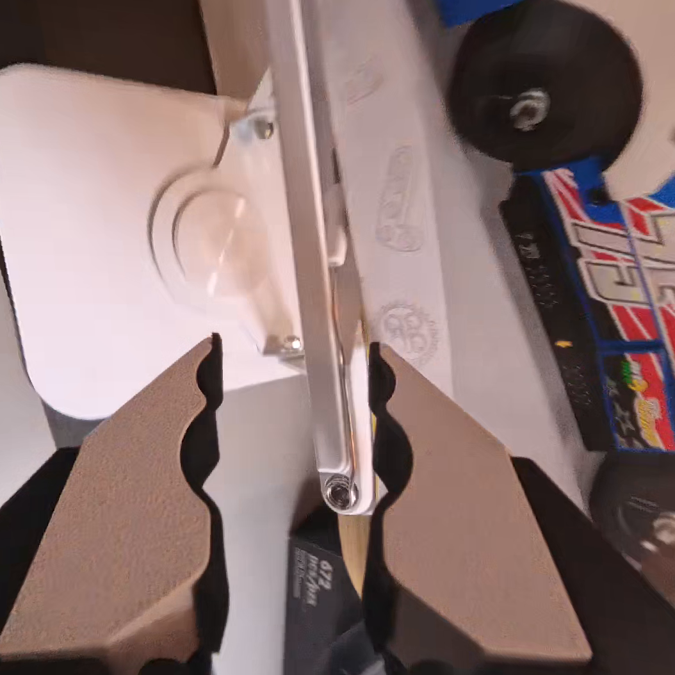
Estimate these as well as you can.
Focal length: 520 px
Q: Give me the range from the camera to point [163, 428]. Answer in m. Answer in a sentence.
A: Point [163, 428] is at a depth of 0.095 metres.
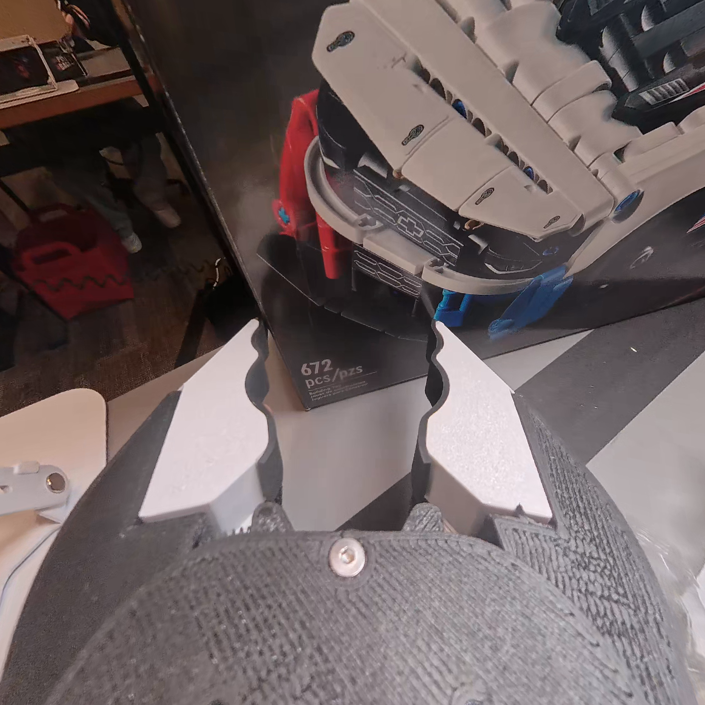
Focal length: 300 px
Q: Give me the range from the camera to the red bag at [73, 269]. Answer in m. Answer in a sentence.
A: The red bag at [73, 269] is at a depth of 1.192 metres.
